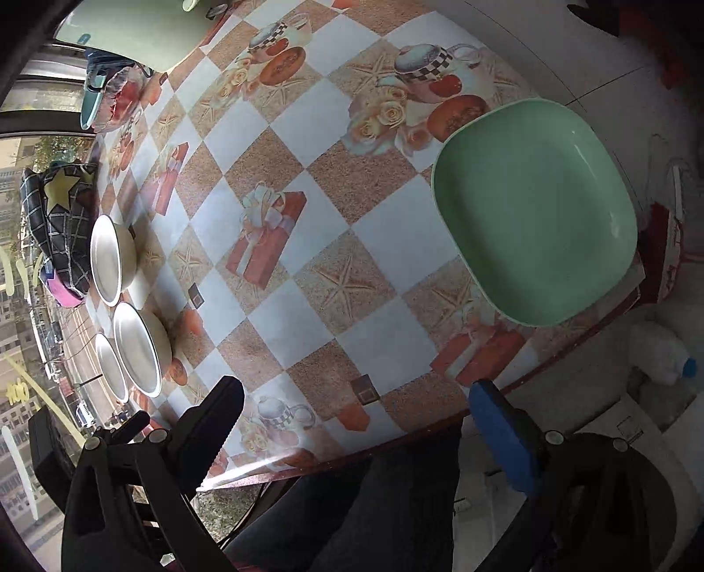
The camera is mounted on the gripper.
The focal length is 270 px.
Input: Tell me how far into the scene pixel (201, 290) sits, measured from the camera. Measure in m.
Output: 0.238 m
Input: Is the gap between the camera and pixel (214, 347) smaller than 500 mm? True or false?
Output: True
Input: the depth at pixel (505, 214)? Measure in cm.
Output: 14.8 cm
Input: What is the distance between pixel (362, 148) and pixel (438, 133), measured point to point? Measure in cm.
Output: 5.4 cm
